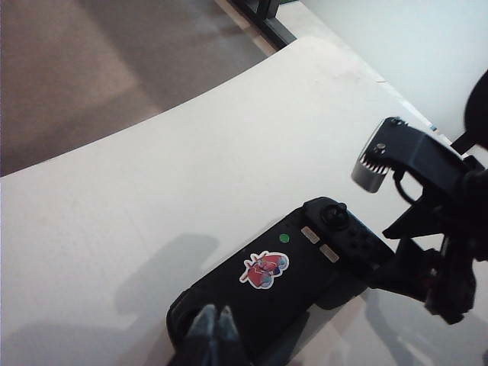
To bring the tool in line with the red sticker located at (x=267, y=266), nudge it right.
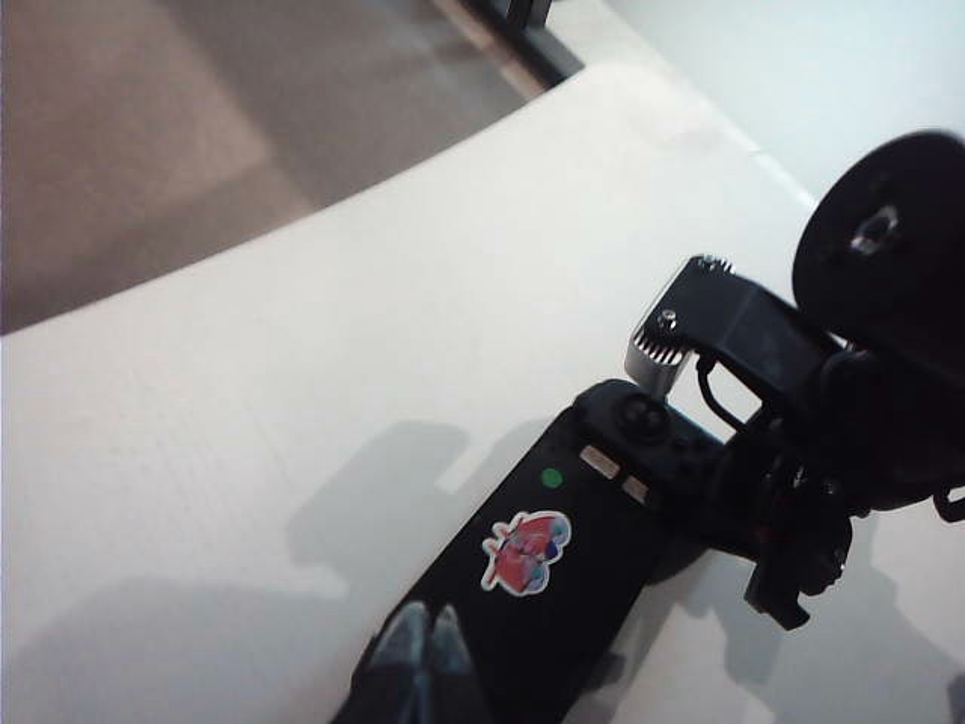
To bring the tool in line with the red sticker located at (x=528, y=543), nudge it right.
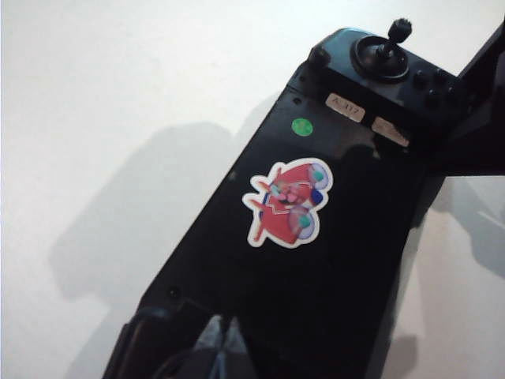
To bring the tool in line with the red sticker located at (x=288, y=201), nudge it right.
